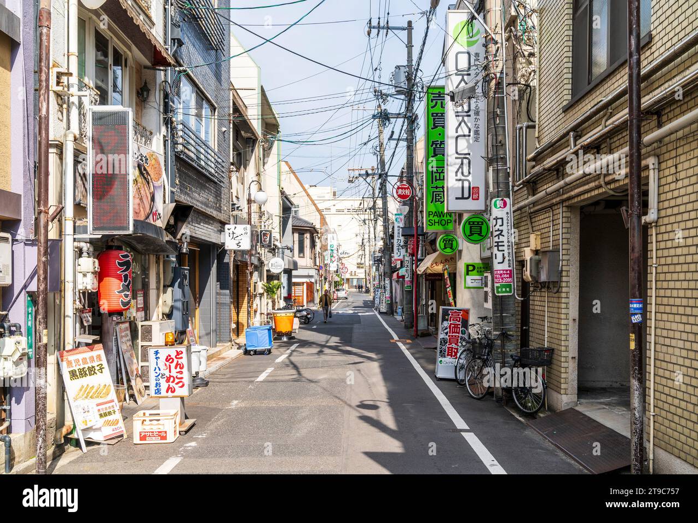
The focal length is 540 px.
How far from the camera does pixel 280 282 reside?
99.4 ft

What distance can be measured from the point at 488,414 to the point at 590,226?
4.48 metres

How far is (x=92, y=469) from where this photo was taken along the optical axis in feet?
22.9

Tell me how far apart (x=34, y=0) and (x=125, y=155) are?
8.25 feet

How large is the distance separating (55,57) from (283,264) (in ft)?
71.4

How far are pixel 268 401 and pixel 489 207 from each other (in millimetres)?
6091

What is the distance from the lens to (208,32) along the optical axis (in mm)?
17688

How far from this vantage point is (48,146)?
6.85 metres

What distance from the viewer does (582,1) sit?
9283 mm

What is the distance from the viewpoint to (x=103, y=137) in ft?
29.6

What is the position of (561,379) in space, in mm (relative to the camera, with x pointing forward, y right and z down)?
(9346, 3691, 2054)

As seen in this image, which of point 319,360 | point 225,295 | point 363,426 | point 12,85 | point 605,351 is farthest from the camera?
point 225,295

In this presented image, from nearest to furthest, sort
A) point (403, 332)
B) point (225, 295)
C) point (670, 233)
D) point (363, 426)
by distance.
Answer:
point (670, 233) < point (363, 426) < point (225, 295) < point (403, 332)

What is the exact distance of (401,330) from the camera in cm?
2883

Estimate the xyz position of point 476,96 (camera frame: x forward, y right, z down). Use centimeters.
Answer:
(1368, 322, -420)

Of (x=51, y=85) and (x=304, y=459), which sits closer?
(x=304, y=459)

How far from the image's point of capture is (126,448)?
26.1 ft

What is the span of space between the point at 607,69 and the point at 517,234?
503cm

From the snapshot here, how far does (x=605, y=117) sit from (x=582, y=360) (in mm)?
5270

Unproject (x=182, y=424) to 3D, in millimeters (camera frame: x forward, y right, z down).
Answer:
(8861, -2727, 2669)

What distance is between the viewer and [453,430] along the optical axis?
8.64 meters

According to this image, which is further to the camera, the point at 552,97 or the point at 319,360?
the point at 319,360

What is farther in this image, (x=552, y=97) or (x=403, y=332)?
(x=403, y=332)
